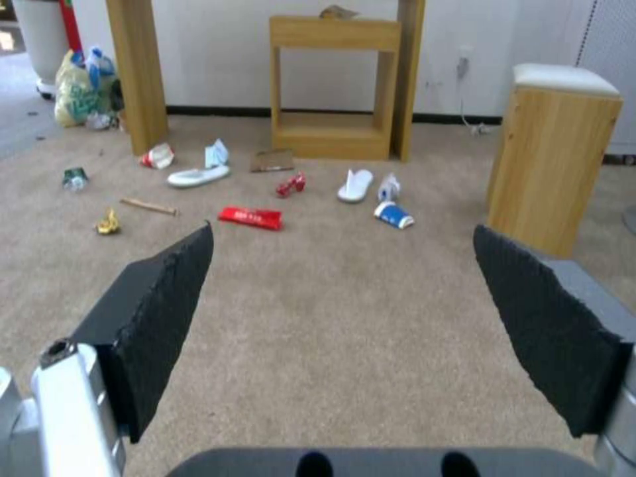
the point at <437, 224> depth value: 1.1 m.
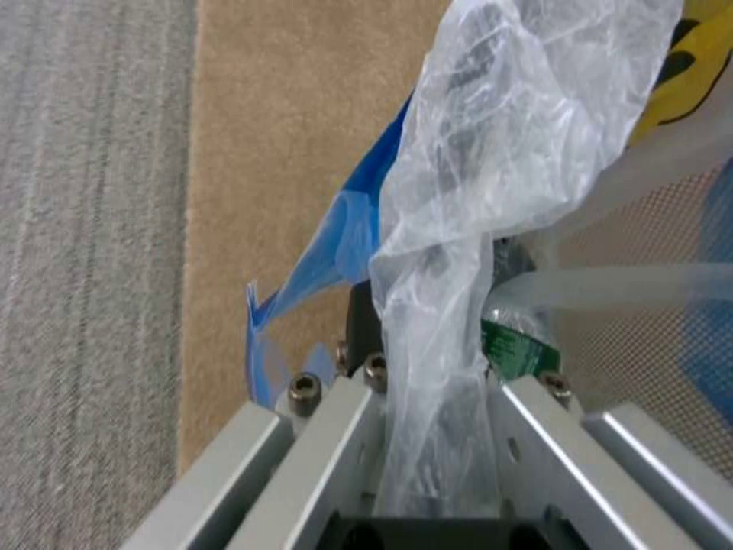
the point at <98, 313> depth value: 0.4 m.
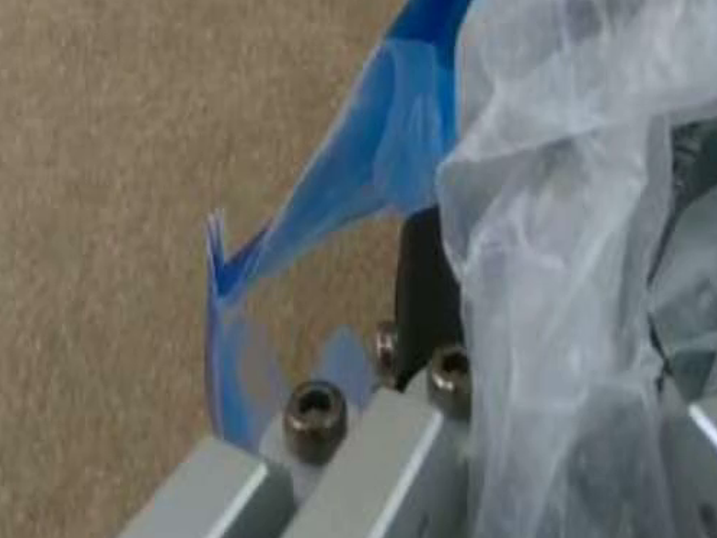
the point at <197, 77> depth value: 0.4 m.
